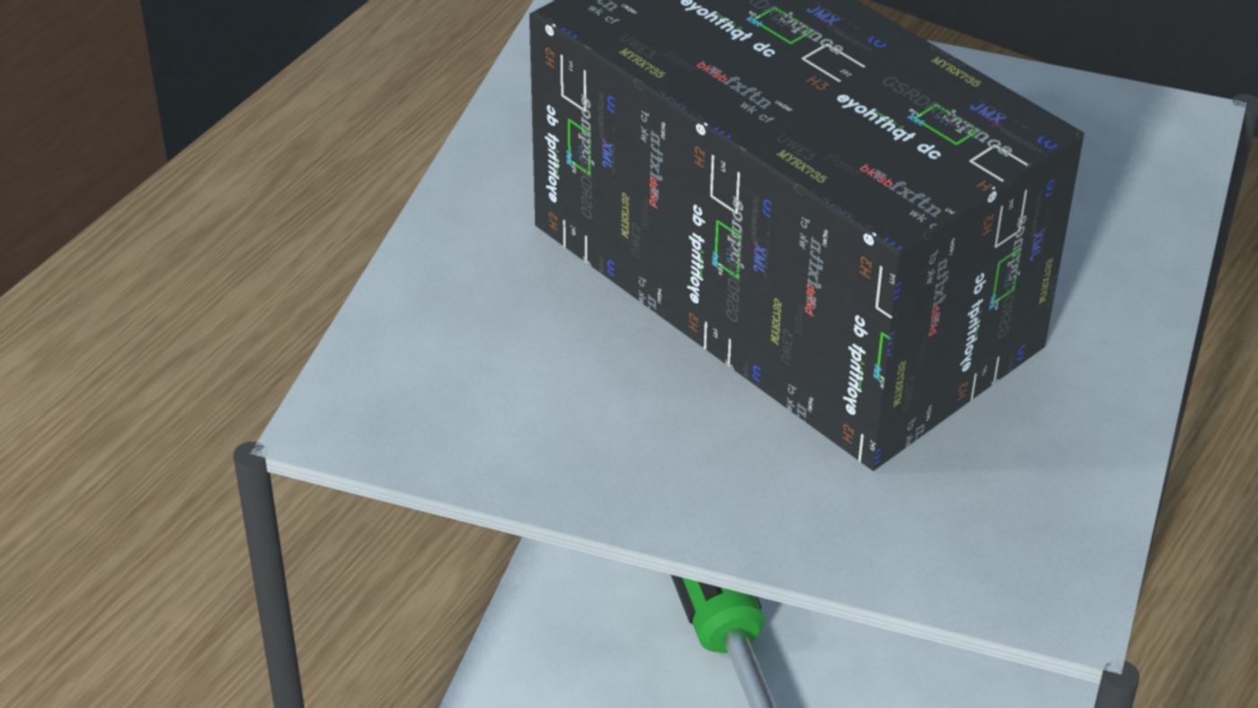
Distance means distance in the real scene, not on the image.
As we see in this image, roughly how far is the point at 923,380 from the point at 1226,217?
18.9 cm

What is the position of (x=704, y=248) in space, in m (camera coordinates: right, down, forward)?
(0.019, -0.027, 0.574)

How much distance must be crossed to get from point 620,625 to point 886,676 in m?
0.096

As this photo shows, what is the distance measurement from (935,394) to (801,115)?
7.8 cm

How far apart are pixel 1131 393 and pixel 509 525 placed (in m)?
0.165

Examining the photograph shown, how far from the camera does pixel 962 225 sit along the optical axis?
0.530m

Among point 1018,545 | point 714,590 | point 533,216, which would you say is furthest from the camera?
point 714,590

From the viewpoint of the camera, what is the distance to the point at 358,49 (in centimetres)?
107.6

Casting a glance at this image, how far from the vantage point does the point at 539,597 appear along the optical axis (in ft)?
2.710

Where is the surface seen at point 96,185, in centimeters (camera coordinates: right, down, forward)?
(-40.3, -12.8, 172.5)

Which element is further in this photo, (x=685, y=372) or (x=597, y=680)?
(x=597, y=680)

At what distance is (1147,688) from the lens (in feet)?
2.641

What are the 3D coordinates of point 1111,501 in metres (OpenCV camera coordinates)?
(0.119, 0.036, 0.560)

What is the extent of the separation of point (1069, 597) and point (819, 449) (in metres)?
0.074

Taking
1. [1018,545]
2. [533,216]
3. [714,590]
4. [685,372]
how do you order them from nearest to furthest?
[1018,545] → [685,372] → [533,216] → [714,590]

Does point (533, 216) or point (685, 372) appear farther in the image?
point (533, 216)

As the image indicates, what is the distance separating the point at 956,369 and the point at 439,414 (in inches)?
5.15

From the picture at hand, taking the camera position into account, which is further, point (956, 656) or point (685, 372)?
point (956, 656)

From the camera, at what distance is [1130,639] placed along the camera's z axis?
2.694ft

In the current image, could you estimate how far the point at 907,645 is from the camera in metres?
0.811

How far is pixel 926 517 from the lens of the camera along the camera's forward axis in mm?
555

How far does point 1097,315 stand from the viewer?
0.608 meters

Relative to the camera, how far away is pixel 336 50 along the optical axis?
3.528ft
